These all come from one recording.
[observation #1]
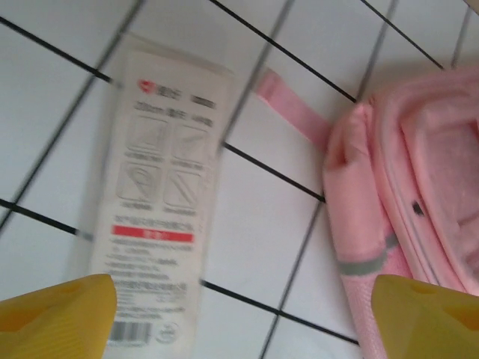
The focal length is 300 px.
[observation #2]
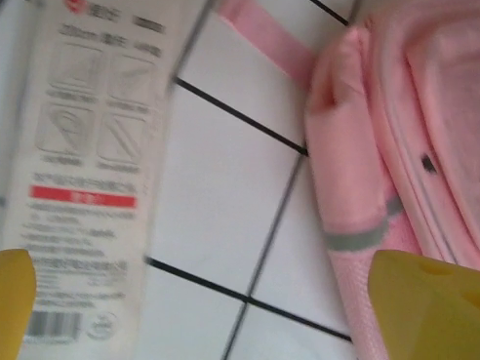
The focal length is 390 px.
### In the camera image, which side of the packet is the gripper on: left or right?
right

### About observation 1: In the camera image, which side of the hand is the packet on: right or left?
left

